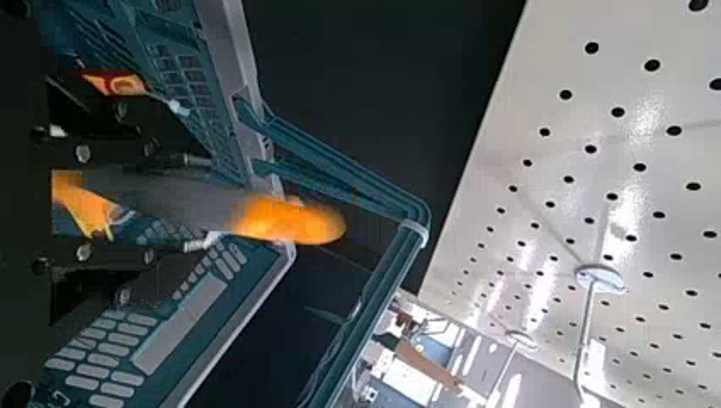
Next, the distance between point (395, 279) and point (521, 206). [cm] I'd say 16.6 centimeters.
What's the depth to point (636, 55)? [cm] It's about 18.2 centimeters away.
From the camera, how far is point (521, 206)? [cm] 29.2 centimeters or so.
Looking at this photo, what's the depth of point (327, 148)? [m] Roughly 0.203 meters.
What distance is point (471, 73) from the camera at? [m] It's about 0.250 meters away.
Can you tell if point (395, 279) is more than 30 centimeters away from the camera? Nope
